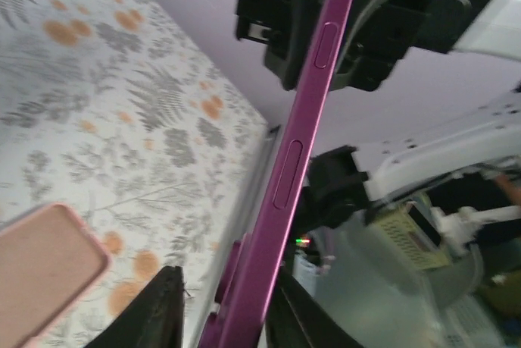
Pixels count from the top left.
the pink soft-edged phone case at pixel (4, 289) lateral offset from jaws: 6.0 in to the left.
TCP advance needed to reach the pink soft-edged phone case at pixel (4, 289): 3.7 in.
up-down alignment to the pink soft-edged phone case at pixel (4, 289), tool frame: 4.0 in down.
